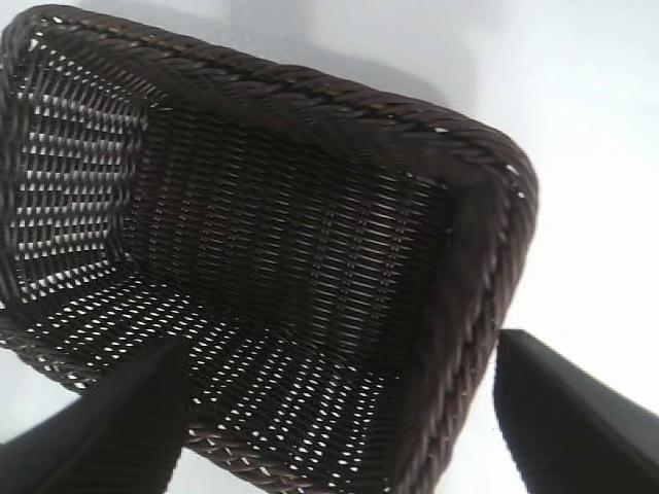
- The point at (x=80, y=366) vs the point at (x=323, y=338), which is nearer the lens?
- The point at (x=80, y=366).
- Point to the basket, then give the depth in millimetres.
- (x=289, y=206), 342 mm
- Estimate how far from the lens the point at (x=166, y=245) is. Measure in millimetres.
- 369 mm.
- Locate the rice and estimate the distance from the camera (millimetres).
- Not in view.
